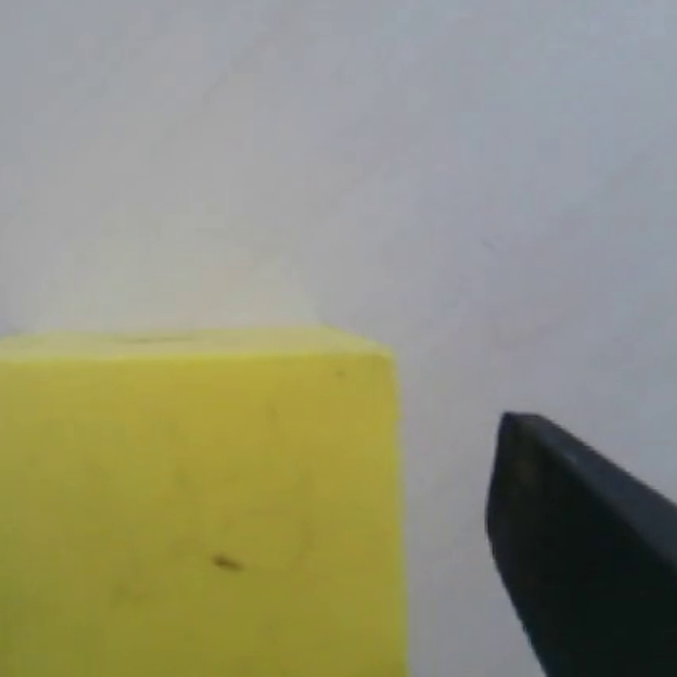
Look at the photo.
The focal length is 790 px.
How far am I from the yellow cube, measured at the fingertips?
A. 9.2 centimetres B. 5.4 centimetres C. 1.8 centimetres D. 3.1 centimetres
D. 3.1 centimetres
